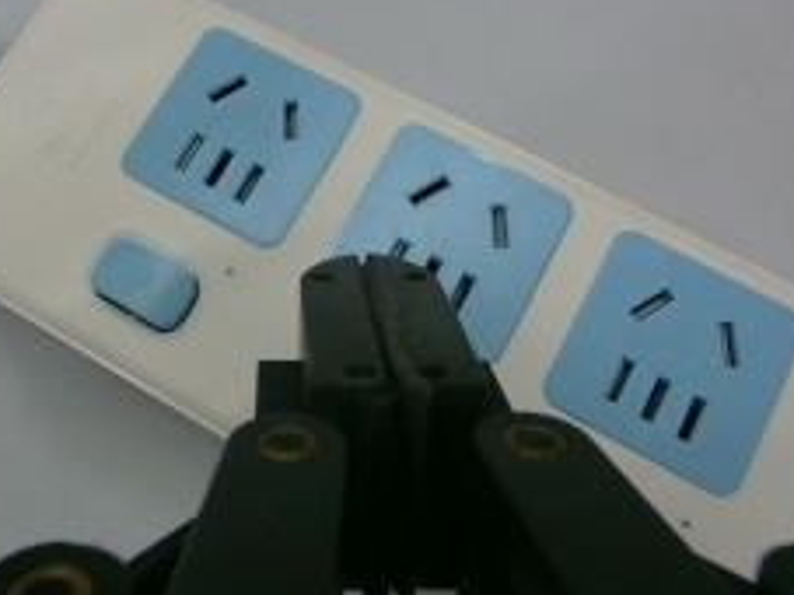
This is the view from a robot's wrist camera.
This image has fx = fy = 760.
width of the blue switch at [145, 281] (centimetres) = 1
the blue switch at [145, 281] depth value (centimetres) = 13
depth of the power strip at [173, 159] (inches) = 5
